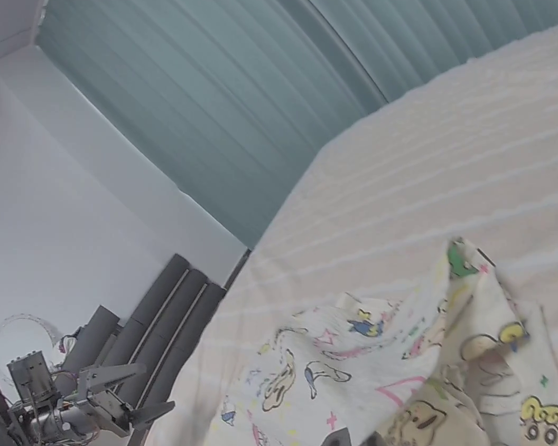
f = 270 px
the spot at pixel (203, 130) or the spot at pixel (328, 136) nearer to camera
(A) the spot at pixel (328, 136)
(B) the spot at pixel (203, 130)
(A) the spot at pixel (328, 136)
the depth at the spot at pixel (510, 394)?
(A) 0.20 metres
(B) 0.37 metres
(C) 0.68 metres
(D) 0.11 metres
(D) 0.11 metres
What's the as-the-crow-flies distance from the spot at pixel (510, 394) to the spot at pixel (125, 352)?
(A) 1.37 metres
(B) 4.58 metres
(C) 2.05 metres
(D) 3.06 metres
(C) 2.05 metres
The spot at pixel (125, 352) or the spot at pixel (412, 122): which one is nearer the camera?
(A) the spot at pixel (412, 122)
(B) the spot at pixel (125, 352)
(A) the spot at pixel (412, 122)
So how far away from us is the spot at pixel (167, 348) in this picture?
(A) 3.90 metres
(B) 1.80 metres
(B) 1.80 metres
